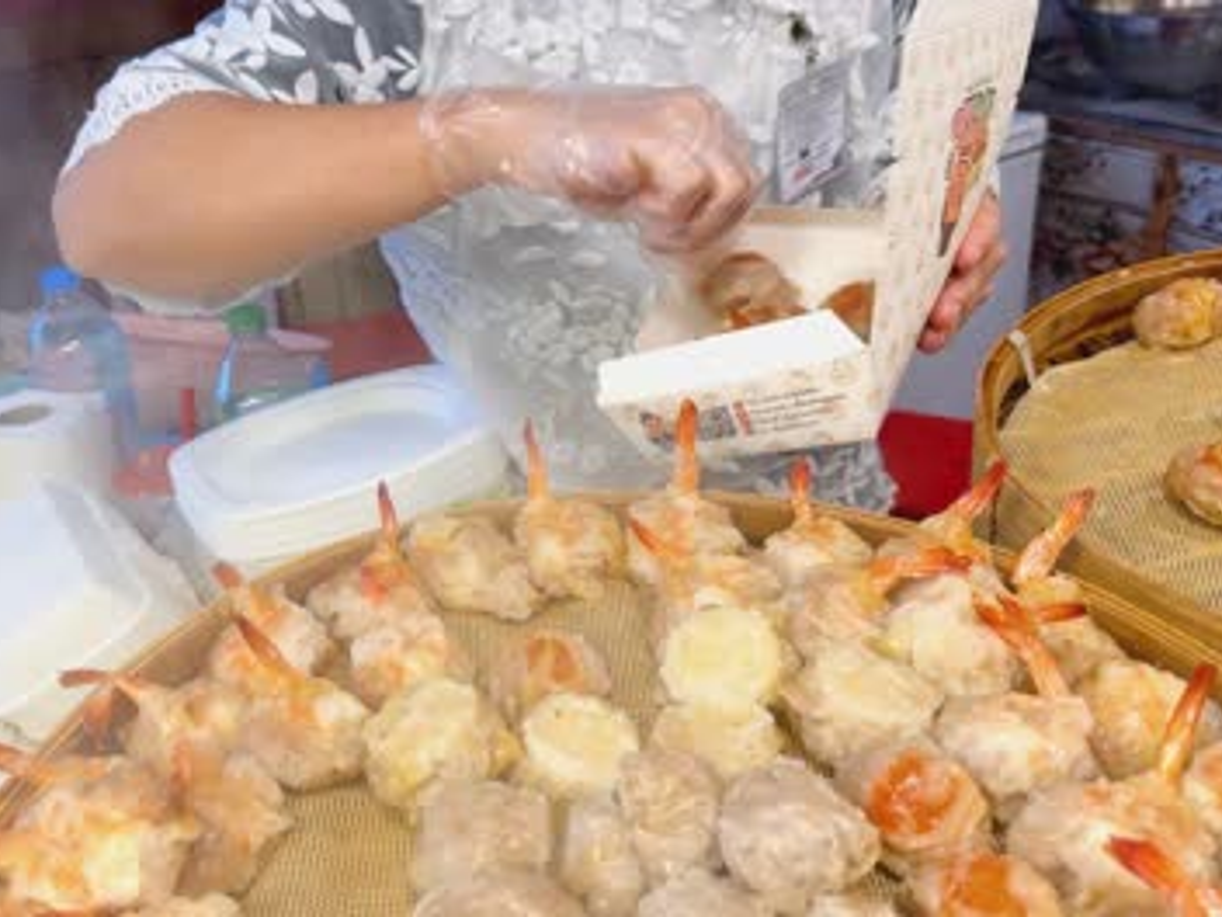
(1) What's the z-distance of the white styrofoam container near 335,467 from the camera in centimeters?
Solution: 111.5 cm
